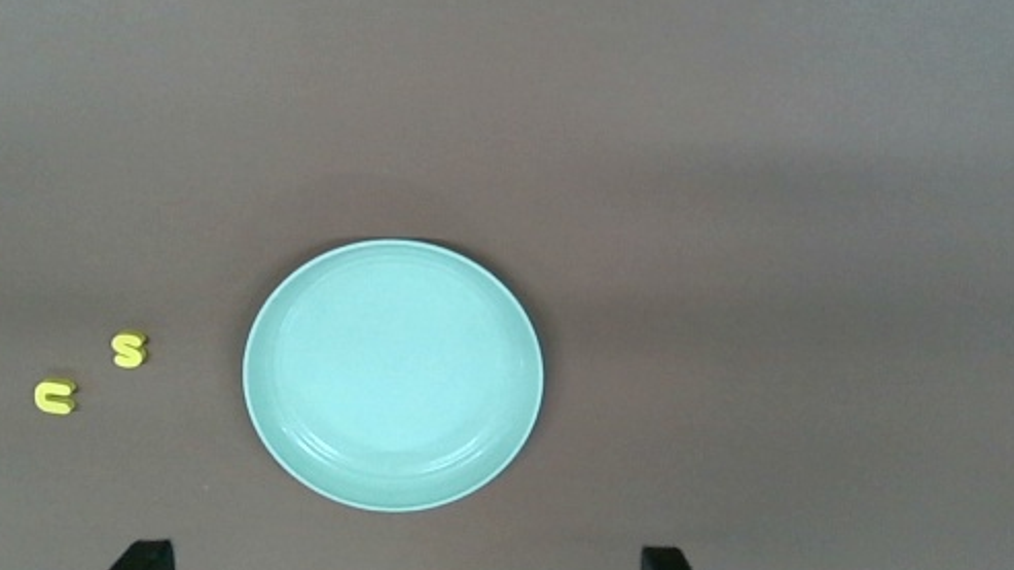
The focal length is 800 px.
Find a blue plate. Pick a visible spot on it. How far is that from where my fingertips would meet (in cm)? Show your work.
Where the fingertips would meet: at (415, 564), depth ~ 16.4 cm
Blue plate: at (391, 359), depth ~ 54.7 cm
Ahead = object depth - fingertip depth = 54.7 - 16.4 = 38.3 cm
Right of the fingertips ~ -4.1 cm
Down from the fingertips ~ -0.2 cm
Distance = sqrt(ahead**2 + right**2 + down**2) = sqrt(38.3**2 + (-4.1)**2 + (-0.2)**2) = 38.5 cm
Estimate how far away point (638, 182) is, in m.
0.52
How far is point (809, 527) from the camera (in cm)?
60.2
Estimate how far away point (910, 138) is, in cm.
51.2
